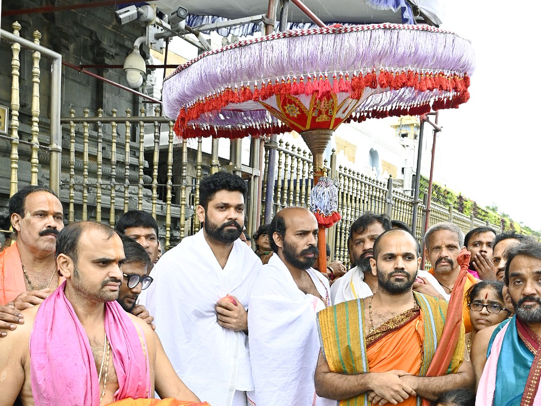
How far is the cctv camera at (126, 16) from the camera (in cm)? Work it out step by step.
Edges: (115, 18), (137, 10)
Physical size: about 29.0 cm
Size in pixels = sqrt((137 - 115)^2 + (18 - 10)^2) = 23 px
Focal length: about 580 px
Distance from the camera = focal length * physical size / size in pixels = 580 * 29.0 / 23 = 731.3 cm
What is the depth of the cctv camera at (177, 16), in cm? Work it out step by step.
Edges: (178, 6), (178, 30)
Physical size: about 30.5 cm
Size in pixels = 30 - 6 = 24 px
Distance from the camera = focal length * physical size / size in pixels = 580 * 30.5 / 24 = 737.1 cm
